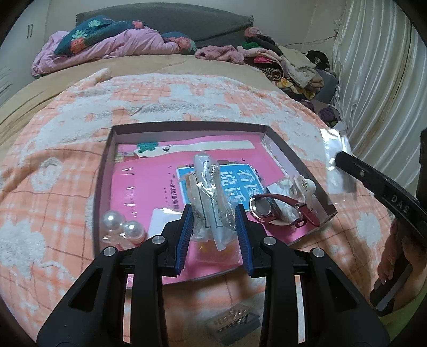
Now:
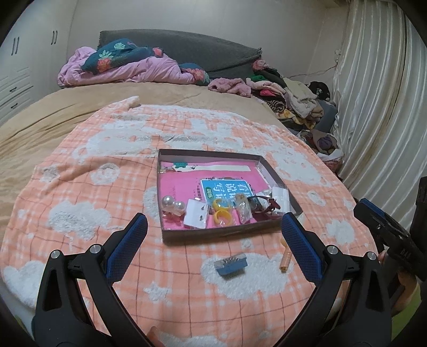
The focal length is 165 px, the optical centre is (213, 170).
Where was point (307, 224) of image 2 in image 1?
[337, 227]
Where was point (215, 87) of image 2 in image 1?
[203, 54]
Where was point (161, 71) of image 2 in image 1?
[140, 42]
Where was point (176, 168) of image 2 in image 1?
[140, 153]
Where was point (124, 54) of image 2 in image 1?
[100, 30]
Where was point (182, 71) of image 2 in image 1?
[165, 41]
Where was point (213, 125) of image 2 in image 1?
[199, 91]
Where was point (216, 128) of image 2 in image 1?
[203, 94]
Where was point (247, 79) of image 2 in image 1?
[239, 47]
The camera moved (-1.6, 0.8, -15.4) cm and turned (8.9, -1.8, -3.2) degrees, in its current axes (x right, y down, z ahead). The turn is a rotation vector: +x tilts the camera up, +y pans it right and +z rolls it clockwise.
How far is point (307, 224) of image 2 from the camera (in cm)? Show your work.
In image 1: (337, 227)
Lens distortion: too large to triangulate
Depth ~ 34.3 cm
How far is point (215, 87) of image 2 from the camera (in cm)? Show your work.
In image 1: (203, 54)
Lens distortion: too large to triangulate
Depth ~ 134.7 cm
